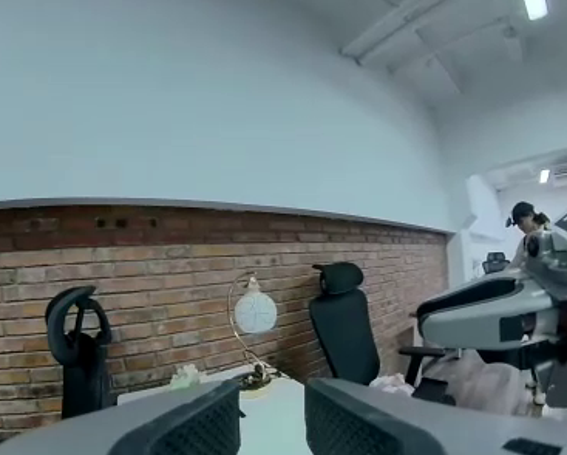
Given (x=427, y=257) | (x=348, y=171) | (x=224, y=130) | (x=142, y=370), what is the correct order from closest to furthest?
(x=142, y=370) → (x=224, y=130) → (x=348, y=171) → (x=427, y=257)

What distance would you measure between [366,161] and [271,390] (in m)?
1.38

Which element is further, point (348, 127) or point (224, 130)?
point (348, 127)

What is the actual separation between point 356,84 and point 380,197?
86.6 centimetres

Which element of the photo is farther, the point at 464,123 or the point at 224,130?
the point at 464,123

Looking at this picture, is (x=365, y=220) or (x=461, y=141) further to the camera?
(x=461, y=141)

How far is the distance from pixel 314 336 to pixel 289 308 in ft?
0.77

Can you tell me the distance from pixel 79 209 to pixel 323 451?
96.3cm

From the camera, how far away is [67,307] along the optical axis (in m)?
0.33

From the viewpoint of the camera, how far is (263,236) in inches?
42.49

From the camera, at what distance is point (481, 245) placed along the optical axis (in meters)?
3.40

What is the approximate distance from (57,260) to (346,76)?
193.7 cm

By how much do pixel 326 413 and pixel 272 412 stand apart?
0.62m

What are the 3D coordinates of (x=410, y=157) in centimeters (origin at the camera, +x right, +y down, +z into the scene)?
(108.3, -62.8, 189.0)

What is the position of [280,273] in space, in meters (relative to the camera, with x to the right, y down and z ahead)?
(-0.014, 0.217, 1.093)

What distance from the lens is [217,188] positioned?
0.85m

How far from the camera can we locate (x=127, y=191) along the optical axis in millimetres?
664

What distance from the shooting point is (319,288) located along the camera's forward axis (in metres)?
1.22

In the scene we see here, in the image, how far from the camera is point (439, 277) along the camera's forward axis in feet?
7.38

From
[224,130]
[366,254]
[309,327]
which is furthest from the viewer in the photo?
[366,254]

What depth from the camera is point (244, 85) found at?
3.316ft

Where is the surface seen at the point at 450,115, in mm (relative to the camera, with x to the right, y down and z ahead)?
(2009, -1421, 2453)

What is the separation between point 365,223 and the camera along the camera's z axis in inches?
61.03
